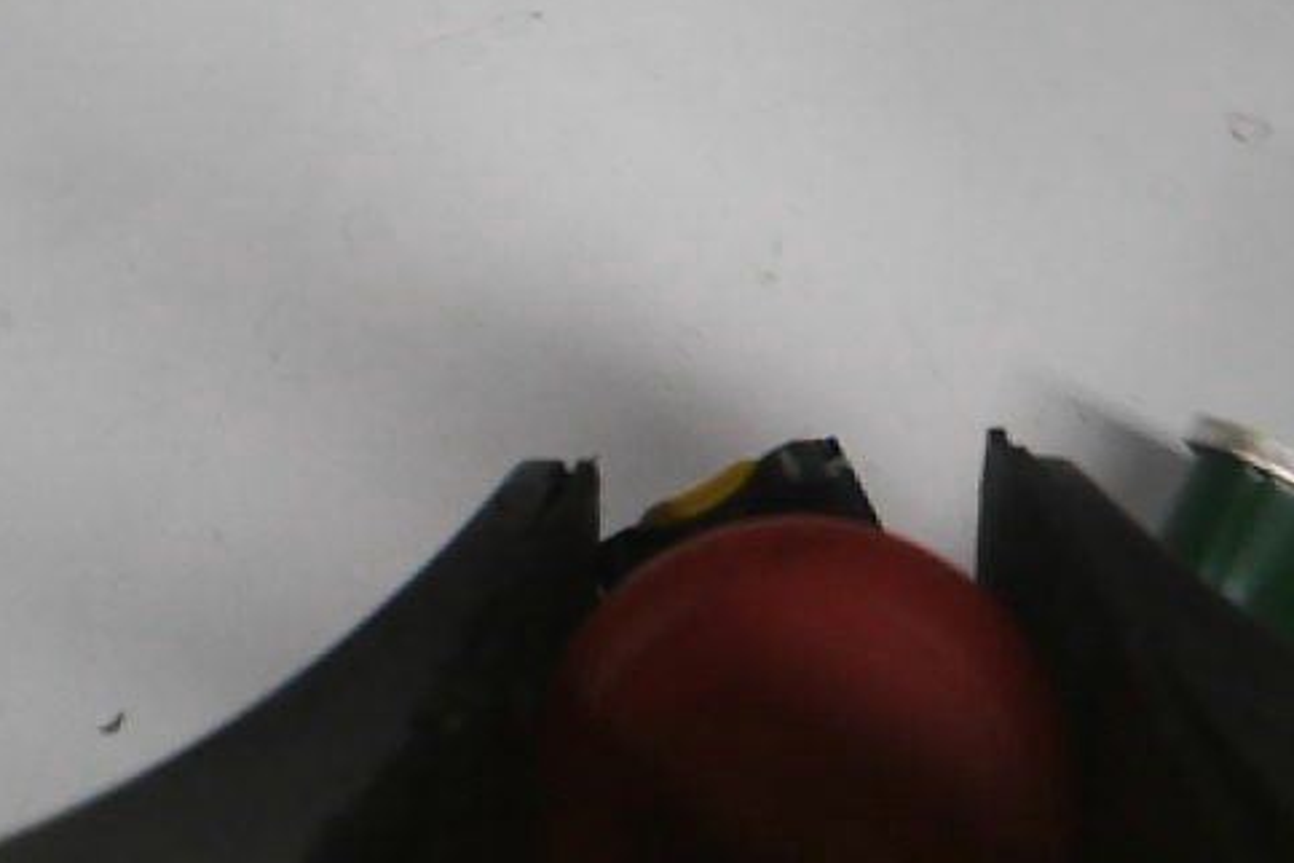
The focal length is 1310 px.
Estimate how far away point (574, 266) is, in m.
0.260
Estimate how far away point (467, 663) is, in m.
0.085
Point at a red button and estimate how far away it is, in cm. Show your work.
Location: (805, 738)
Edges: (545, 733), (1056, 733)
Size in the image = 1056 - 545 = 511 px
Real size: about 3.8 cm
Distance = focal length * real size / size in the image = 1310 * 3.8 / 511 = 9.7 cm
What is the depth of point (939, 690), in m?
0.093
